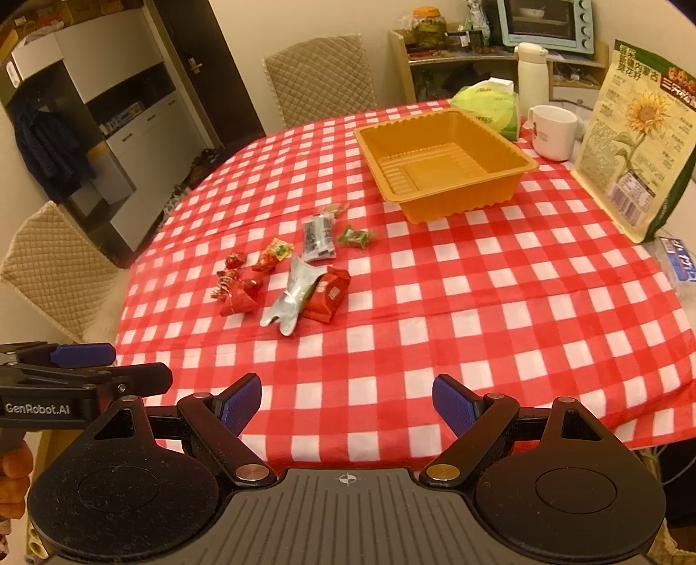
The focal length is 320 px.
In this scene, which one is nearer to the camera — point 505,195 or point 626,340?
point 626,340

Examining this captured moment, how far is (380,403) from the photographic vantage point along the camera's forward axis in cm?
29.4

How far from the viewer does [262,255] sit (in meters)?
0.473

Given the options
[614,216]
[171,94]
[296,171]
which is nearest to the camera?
[614,216]

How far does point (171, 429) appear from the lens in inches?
3.17

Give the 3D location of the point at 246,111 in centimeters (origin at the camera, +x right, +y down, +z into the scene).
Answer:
(-103.4, -192.3, 278.8)

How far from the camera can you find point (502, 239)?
0.378 metres

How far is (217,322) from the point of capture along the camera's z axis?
0.414m

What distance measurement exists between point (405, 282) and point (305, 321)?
125 mm

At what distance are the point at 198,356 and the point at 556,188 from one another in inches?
22.66

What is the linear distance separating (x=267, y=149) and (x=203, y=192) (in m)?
0.201

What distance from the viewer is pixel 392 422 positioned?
27.9 centimetres

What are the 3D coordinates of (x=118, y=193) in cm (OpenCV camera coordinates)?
(-179.2, -83.9, 197.7)

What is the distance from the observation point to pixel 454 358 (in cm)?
30.0

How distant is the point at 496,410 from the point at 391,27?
1.622m

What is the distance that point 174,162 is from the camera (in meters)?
2.482

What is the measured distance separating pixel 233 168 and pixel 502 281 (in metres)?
0.688

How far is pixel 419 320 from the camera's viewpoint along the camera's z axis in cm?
33.2

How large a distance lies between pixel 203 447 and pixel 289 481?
2.6cm

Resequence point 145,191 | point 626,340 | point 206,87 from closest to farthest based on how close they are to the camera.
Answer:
point 626,340, point 145,191, point 206,87

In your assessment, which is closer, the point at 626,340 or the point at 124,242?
the point at 626,340

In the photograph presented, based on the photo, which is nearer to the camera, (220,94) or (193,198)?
(193,198)

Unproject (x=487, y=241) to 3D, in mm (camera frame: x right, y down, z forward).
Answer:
(177, -76, 383)
